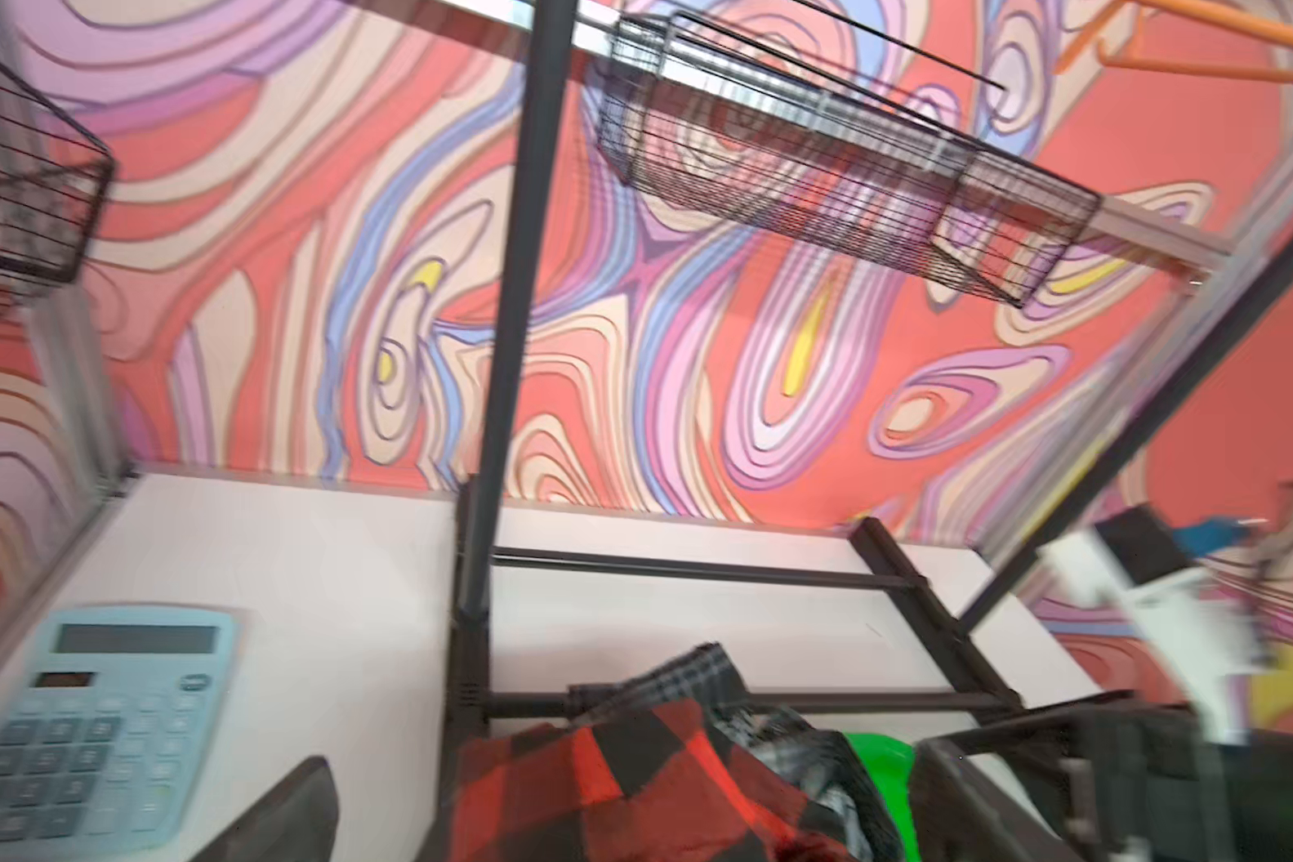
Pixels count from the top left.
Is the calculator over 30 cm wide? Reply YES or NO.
NO
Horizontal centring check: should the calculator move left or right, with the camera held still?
right
